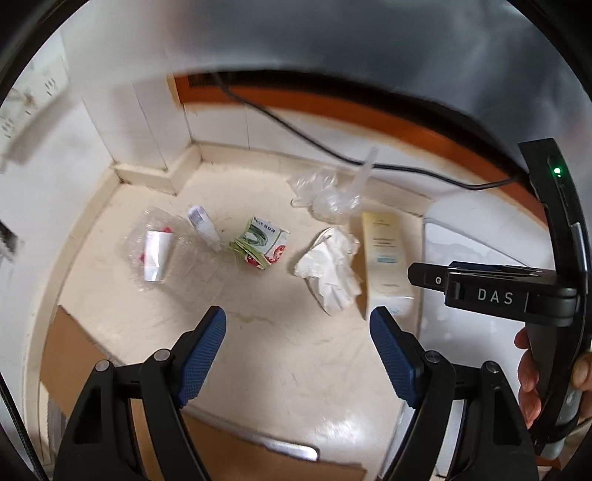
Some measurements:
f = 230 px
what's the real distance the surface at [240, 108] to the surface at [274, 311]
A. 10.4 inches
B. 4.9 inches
A.
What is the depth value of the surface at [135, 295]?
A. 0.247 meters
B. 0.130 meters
A.
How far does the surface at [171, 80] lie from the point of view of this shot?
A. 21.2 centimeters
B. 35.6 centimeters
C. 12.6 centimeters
A.
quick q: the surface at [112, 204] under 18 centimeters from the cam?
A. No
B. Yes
A.
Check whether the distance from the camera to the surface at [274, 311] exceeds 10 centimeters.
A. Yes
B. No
A.
